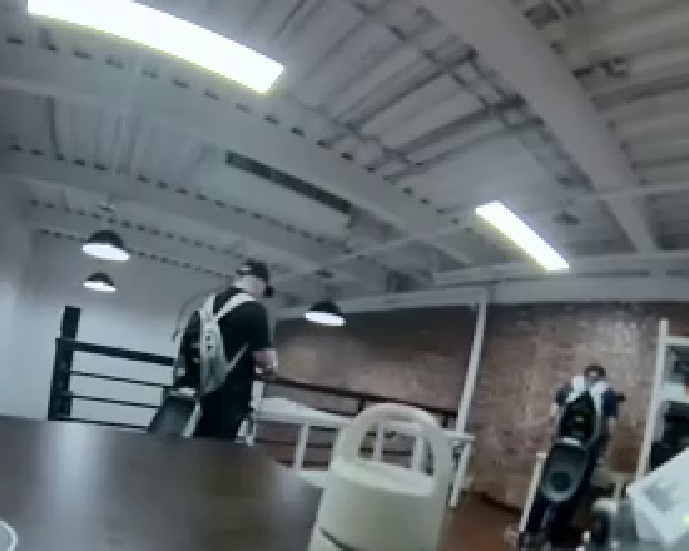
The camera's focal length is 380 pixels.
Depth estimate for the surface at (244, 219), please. 14.9 ft
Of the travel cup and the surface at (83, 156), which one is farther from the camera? the surface at (83, 156)
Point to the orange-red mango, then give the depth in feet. This photo doesn't show any orange-red mango.
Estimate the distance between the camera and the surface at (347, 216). 12.6 ft
